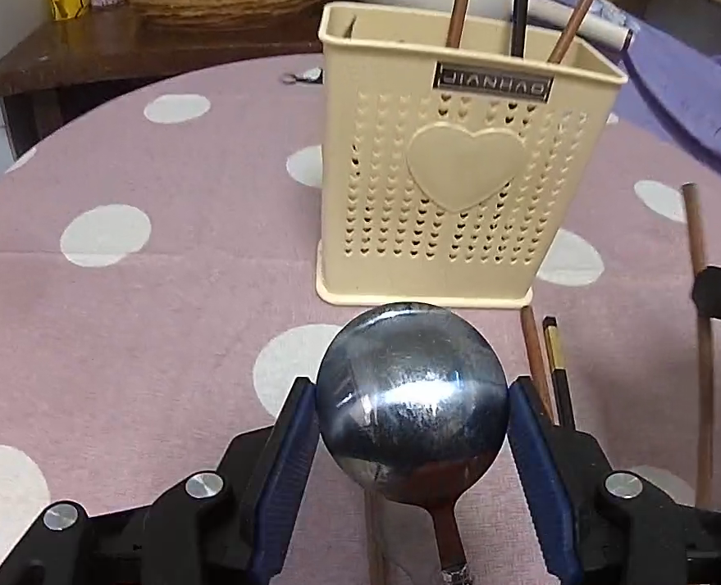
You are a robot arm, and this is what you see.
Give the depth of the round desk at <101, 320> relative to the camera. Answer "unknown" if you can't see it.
Depth: 26.9 centimetres.

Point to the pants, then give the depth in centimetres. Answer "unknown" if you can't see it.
unknown

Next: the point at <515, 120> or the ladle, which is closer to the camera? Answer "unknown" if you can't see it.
The closer one is the ladle.

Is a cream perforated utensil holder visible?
Yep

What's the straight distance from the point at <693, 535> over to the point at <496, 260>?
It's about 22.4 centimetres.

